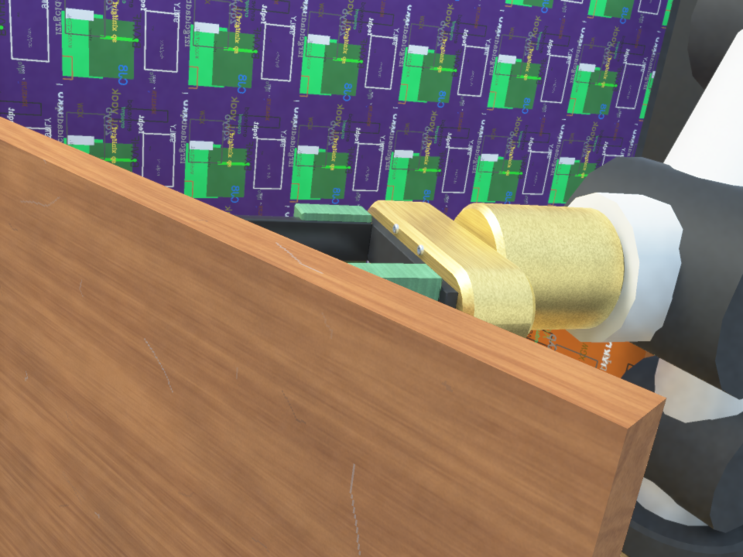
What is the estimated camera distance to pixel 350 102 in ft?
1.905

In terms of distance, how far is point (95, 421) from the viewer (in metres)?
0.295

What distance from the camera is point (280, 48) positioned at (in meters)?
0.545

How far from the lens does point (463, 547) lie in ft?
0.591

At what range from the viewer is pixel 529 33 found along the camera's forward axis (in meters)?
0.618

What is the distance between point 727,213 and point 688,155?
7.4 cm

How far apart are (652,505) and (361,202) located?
0.370 metres

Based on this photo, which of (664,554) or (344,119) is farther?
(664,554)

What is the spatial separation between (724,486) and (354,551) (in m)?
0.503

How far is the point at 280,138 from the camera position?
1.869 feet

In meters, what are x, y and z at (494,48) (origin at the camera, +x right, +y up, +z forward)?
(0.099, 0.185, 0.611)

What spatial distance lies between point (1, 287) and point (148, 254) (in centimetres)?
12.1

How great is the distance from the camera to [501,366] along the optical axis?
16.6 centimetres

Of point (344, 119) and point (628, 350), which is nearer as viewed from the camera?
point (344, 119)

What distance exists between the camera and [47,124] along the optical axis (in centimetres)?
50.4

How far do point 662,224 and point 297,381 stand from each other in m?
0.265

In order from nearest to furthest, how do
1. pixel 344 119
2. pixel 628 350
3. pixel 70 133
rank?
pixel 70 133, pixel 344 119, pixel 628 350

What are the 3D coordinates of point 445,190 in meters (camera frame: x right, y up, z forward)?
(0.063, 0.074, 0.642)

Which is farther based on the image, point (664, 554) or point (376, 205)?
point (664, 554)

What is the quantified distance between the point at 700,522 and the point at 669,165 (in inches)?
13.98

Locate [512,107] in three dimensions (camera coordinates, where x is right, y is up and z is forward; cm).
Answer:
(11.9, 14.3, 63.8)

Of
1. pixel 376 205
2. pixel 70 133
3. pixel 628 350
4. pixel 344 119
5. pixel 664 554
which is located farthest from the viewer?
pixel 628 350

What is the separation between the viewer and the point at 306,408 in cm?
20.9
